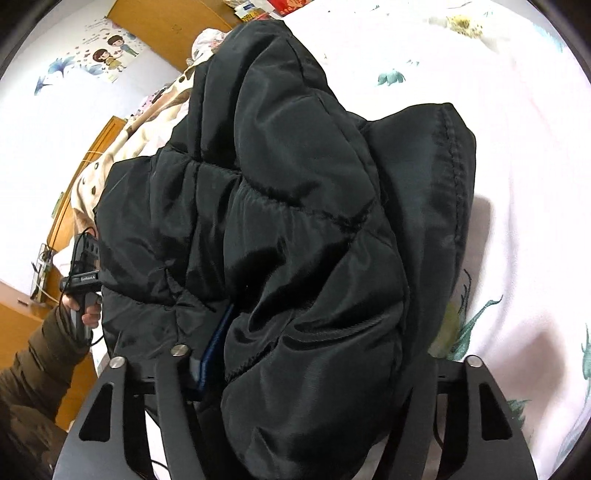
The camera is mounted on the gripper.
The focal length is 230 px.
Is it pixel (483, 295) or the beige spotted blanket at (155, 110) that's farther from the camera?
the beige spotted blanket at (155, 110)
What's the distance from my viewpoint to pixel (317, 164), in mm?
71 mm
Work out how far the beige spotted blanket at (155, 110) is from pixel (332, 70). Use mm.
941 mm
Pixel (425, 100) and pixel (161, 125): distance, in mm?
966 mm
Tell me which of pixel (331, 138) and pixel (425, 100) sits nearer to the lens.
pixel (331, 138)
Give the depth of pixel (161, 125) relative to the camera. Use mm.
730 mm
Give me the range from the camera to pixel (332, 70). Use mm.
236 mm
